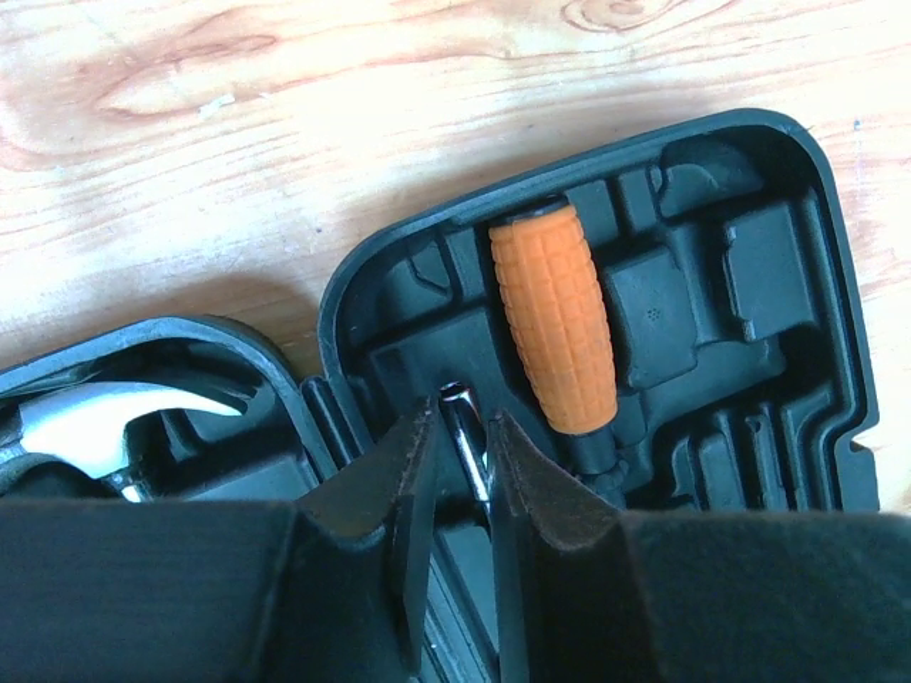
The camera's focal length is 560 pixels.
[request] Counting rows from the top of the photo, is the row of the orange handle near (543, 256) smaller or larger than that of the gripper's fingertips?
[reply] The row number is smaller for the orange handle near (543, 256).
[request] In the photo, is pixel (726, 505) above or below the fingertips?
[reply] In the photo, pixel (726, 505) is below the fingertips.
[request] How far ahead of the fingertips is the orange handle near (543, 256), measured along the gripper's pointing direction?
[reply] 2.6 cm along the approach axis.
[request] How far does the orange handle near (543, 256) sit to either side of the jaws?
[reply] Estimate: 2.0 cm to the right.
